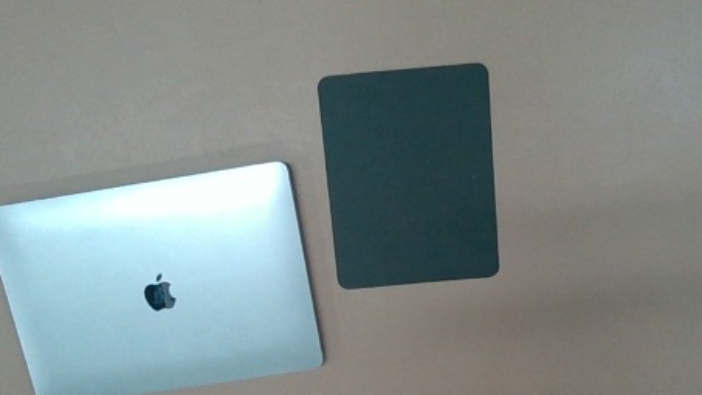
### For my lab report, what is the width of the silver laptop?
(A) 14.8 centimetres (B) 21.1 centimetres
B

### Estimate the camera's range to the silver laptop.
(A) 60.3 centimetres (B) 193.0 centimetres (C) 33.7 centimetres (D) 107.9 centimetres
A

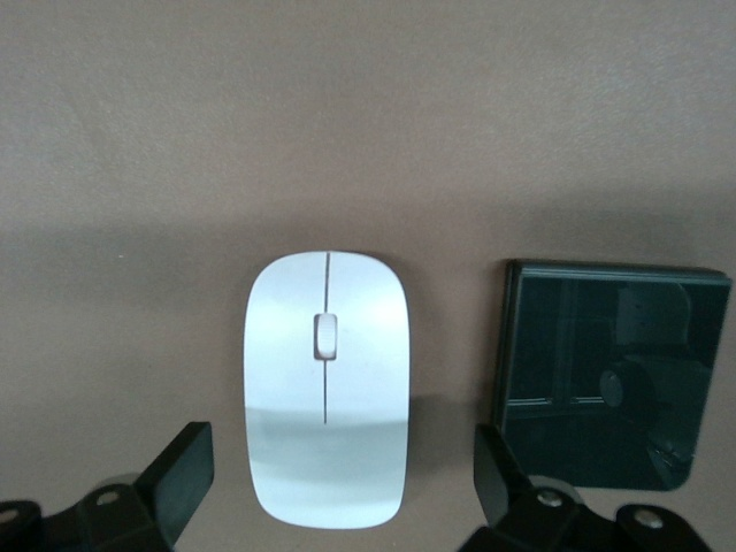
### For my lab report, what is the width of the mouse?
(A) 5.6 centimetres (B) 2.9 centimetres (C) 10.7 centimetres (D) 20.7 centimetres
A

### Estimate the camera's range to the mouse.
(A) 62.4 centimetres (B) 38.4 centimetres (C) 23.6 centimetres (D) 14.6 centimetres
D

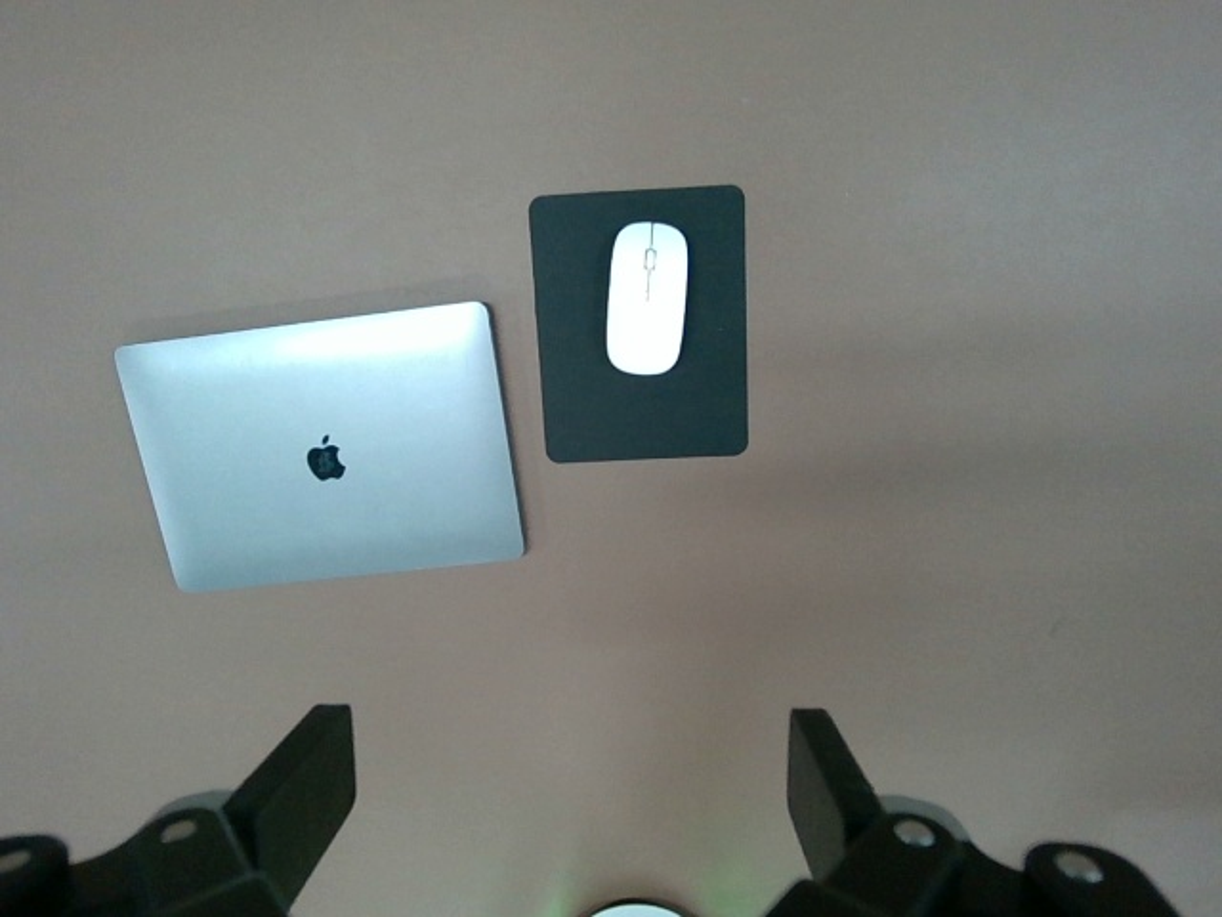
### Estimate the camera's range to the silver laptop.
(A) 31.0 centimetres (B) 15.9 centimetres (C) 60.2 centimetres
C

